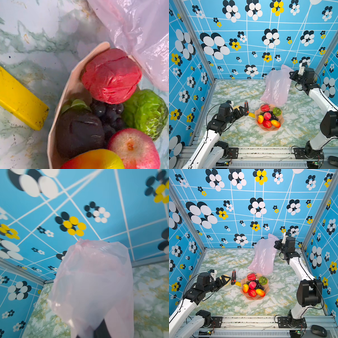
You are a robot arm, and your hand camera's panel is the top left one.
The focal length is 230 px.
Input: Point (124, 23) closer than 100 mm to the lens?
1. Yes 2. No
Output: 2
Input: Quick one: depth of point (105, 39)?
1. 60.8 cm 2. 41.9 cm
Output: 2
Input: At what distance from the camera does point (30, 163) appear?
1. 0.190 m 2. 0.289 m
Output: 2
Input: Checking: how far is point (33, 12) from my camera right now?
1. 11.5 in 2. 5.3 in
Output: 1
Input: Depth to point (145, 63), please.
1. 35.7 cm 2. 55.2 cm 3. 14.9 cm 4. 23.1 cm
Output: 1
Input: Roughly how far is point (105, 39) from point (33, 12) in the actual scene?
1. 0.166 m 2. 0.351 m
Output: 1
